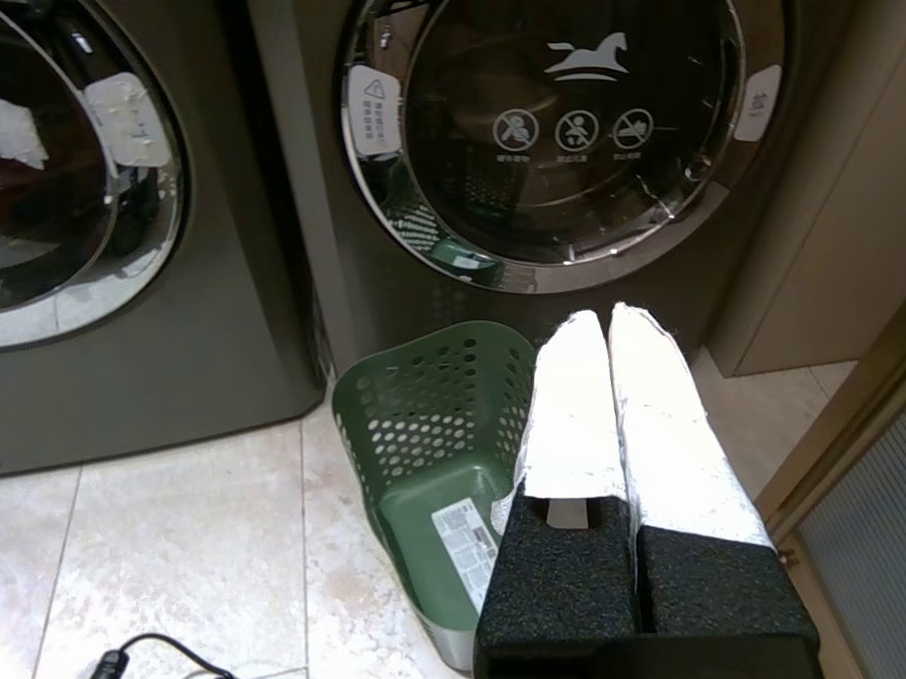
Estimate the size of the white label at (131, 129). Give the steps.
Actual span: about 9.4 cm
Endpoints: (109, 77), (147, 166)
Apparent span = sqrt((147 - 109)^2 + (166 - 77)^2) = 97 px
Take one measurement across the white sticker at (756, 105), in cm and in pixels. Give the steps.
Actual span: about 9.0 cm
Endpoints: (748, 141), (767, 67)
Apparent span = sqrt((767 - 748)^2 + (141 - 67)^2) = 76 px
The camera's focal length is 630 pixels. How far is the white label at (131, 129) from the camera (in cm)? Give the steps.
Depth = focal length * actual span / apparent span = 630 * 9.4 / 97 = 61.1 cm
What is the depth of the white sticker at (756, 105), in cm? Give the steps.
Depth = focal length * actual span / apparent span = 630 * 9.0 / 76 = 74.6 cm
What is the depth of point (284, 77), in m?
0.64
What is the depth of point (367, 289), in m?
0.87
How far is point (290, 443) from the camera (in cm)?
106.5
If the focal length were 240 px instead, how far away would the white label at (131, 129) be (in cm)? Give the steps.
Depth = focal length * actual span / apparent span = 240 * 9.4 / 97 = 23.3 cm
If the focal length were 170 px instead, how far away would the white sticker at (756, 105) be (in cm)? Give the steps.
Depth = focal length * actual span / apparent span = 170 * 9.0 / 76 = 20.1 cm
